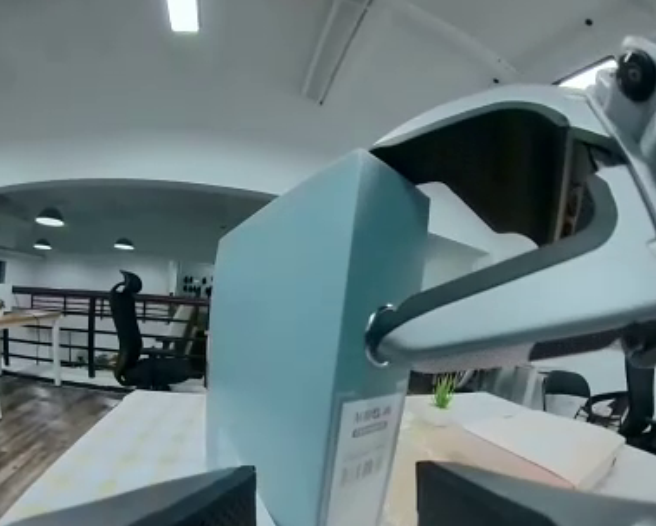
Estimate the distance between the camera and the spot at (487, 165). Give it in cm.
Close to 13.4 cm.
What distance is the spot at (343, 353) from the camera at? Give it in cm.
Around 9.4 cm.
camera-to-spot at (137, 362) minus camera-to-spot at (385, 374)? Give it in cm.
Roughly 143.1 cm.
I want the one farther from the camera, the spot at (516, 353) or the spot at (367, 166).
I'd go with the spot at (367, 166).
Estimate the distance between the camera and the spot at (483, 158). Give it in cm.
13.3 cm or so.
